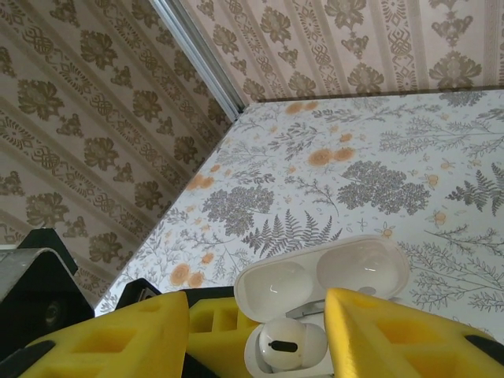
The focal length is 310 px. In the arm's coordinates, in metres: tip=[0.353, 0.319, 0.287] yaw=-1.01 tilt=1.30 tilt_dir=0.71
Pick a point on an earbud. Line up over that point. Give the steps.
Earbud: pixel (285, 345)
Where the gripper would land: (277, 323)
Error right in the picture: about 0.002 m
Error up in the picture: about -0.007 m
Picture right, in the arm's axes = (cos(yaw), sin(yaw)) = (cos(-1.01), sin(-1.01)) = (0.532, -0.847)
Picture up, in the arm's axes = (-sin(yaw), cos(yaw)) = (0.847, 0.532)
Move = error right * picture right + error up * picture up = 0.002 * (0.532, -0.847) + (-0.007) * (0.847, 0.532) = (-0.005, -0.005) m
Goal = tip + move = (0.353, 0.319) + (-0.005, -0.005) = (0.348, 0.314) m
Length of the move = sqrt((-0.005)^2 + (-0.005)^2) = 0.007 m
Lined up to begin with (within 0.02 m)? 0.007 < 0.02, so yes
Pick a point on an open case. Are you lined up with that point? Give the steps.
Open case: pixel (321, 281)
Where the gripper would land: (277, 323)
Error right in the picture: about 0.017 m
Error up in the picture: about 0.010 m
Picture right, in the arm's axes = (cos(yaw), sin(yaw)) = (cos(-1.01), sin(-1.01)) = (0.532, -0.847)
Picture up, in the arm's axes = (-sin(yaw), cos(yaw)) = (0.847, 0.532)
Move = error right * picture right + error up * picture up = 0.017 * (0.532, -0.847) + 0.010 * (0.847, 0.532) = (0.018, -0.009) m
Goal = tip + move = (0.353, 0.319) + (0.018, -0.009) = (0.371, 0.310) m
Length of the move = sqrt(0.018^2 + (-0.009)^2) = 0.02012 m
Lined up (within 0.02 m)? 0.02012 >= 0.02, so no
